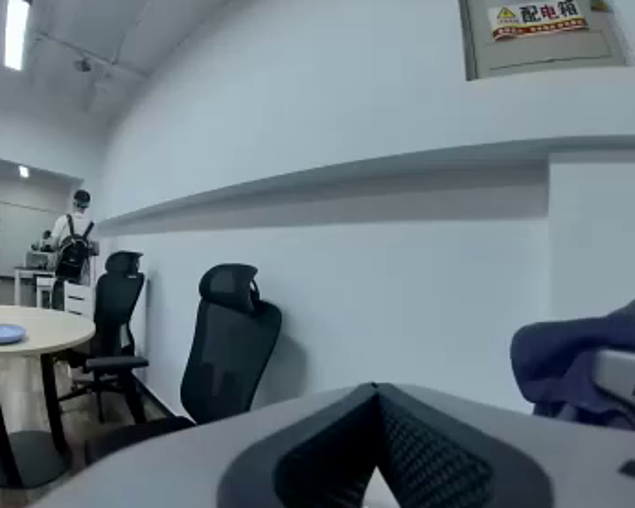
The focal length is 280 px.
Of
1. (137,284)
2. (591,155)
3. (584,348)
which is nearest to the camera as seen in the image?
(584,348)

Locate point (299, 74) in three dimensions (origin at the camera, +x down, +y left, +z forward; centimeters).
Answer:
(-73.0, 9.7, 102.6)

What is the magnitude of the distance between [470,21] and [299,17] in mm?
847

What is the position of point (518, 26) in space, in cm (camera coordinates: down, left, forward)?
(-68.5, -56.0, 53.8)

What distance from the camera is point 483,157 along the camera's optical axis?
628mm

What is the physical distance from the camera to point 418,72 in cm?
69.4

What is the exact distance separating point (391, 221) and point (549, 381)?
0.77 meters

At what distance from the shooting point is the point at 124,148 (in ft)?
8.60

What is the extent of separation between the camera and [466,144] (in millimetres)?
593

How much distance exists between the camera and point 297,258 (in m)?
1.12

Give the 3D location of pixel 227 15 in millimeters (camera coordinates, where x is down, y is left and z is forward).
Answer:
(-1686, 720, 1626)

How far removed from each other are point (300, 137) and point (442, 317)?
0.78 m

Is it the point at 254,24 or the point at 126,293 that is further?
the point at 126,293

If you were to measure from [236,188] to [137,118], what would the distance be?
222.7 cm

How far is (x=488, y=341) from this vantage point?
65.5 cm

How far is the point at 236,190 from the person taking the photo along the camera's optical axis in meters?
1.27

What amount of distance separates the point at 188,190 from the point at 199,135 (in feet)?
1.07

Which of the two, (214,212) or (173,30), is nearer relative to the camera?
(214,212)

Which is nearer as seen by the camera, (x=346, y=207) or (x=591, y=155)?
(x=591, y=155)

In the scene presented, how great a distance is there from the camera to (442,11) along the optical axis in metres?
0.66

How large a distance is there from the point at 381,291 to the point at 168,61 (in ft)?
9.52

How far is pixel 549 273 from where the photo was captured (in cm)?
50.2

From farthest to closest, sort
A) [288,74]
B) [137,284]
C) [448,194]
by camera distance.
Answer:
[137,284], [288,74], [448,194]
